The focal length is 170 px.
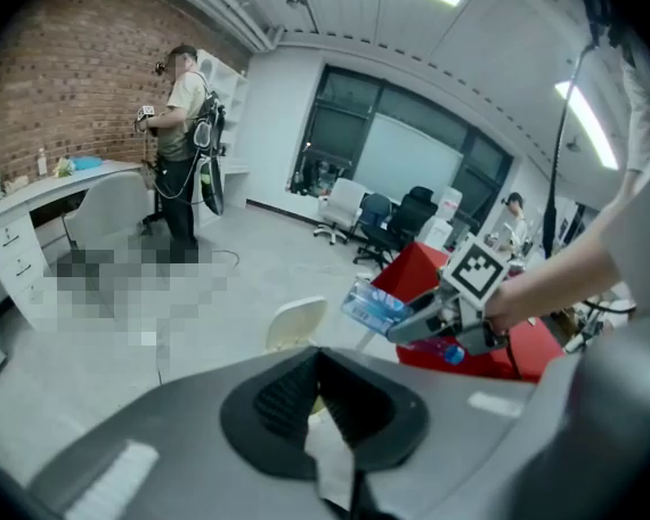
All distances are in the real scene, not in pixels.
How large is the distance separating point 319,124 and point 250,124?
42.38 inches

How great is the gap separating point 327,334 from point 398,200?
2542 mm

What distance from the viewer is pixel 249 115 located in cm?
199.4

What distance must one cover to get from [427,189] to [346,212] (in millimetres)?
1108

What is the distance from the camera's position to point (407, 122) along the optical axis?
7.288 ft

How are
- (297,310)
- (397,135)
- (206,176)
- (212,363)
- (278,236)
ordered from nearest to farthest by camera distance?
(297,310) → (212,363) → (206,176) → (278,236) → (397,135)

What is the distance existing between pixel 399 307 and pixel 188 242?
153.9cm

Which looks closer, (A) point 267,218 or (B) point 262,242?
(B) point 262,242

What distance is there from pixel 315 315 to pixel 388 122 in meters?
3.092

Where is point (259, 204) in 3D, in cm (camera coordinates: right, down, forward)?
(-109.0, -93.8, 270.2)

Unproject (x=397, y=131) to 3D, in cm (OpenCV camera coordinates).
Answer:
(116.4, -203.4, 229.1)

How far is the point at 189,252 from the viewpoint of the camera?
49.96 inches

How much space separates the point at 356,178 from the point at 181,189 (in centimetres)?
246.0

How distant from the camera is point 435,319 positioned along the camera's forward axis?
0.207 meters

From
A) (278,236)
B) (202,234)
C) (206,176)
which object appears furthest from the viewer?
(278,236)

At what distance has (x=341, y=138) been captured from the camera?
8.007 feet

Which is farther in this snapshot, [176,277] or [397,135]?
[397,135]

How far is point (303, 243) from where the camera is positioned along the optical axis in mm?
2109

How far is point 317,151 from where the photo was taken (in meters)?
2.542

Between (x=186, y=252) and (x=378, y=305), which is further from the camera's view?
(x=186, y=252)

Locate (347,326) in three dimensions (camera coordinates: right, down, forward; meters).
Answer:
(0.166, 0.489, 1.209)

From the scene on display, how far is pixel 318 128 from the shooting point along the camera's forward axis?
7.867 ft

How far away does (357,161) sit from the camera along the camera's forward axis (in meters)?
2.546
